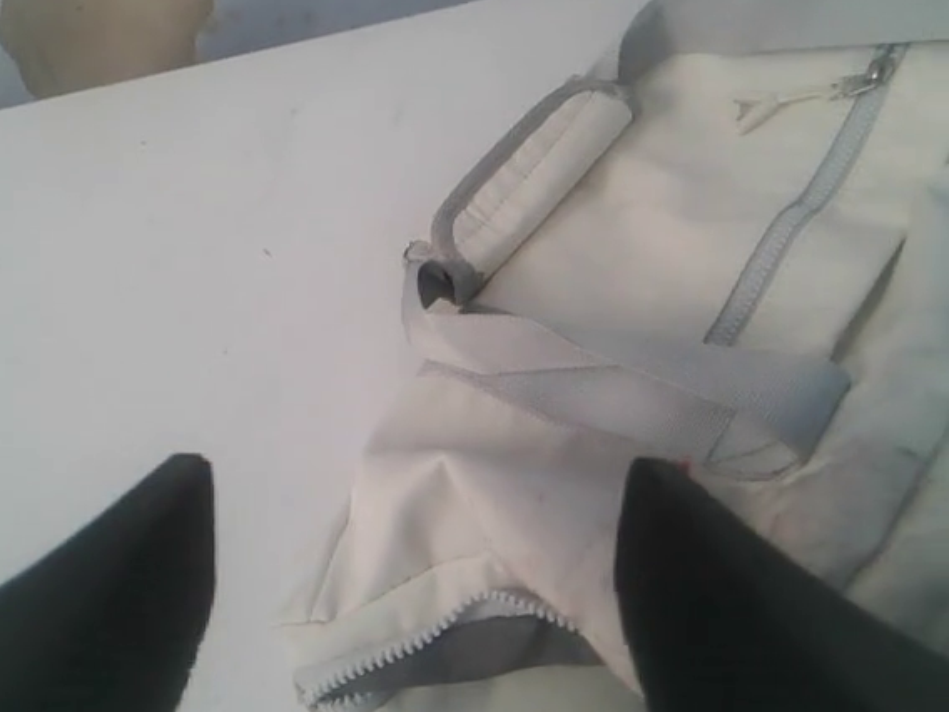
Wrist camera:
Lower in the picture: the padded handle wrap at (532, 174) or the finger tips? the finger tips
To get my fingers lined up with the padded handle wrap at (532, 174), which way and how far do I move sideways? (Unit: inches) 2.2 right
